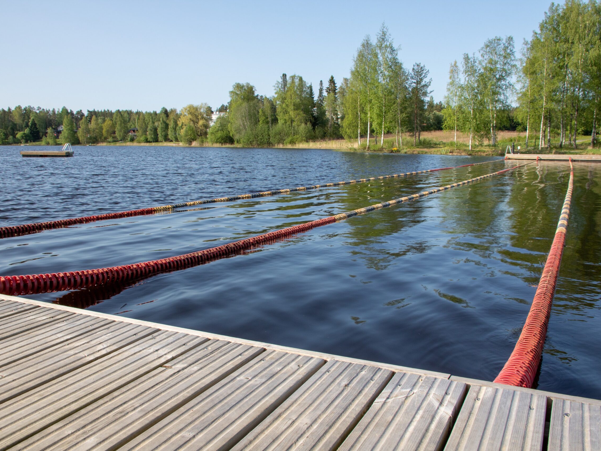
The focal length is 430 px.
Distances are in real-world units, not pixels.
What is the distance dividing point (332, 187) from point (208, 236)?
9645 millimetres

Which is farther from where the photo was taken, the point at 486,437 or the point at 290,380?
the point at 290,380

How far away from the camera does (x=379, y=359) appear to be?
11.7ft

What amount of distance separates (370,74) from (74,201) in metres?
41.5

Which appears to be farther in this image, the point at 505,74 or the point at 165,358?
the point at 505,74

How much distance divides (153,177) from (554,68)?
3291 cm

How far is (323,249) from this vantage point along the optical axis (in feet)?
23.8

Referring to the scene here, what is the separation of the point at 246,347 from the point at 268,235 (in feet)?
17.1

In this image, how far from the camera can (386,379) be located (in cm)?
234

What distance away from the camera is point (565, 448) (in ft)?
5.78

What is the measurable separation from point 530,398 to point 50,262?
6.78 m

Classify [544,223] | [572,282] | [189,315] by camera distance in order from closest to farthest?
1. [189,315]
2. [572,282]
3. [544,223]

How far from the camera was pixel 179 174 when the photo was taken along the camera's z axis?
2483cm

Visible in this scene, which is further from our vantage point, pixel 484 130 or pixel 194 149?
pixel 194 149

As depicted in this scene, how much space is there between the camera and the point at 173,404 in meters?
2.14

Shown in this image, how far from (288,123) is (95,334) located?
2823 inches

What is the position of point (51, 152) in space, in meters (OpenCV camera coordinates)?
(-25.80, -7.54, 44.54)

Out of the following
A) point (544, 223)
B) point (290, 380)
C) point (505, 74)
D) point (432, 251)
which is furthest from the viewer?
point (505, 74)

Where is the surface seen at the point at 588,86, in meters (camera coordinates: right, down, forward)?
(23.31, -11.26, 34.51)

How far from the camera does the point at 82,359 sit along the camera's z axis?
2663mm

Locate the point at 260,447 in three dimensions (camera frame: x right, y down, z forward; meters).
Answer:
(-0.17, 0.94, 1.81)

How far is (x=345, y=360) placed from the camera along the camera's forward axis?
2.56 metres

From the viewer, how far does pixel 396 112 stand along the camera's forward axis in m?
50.1
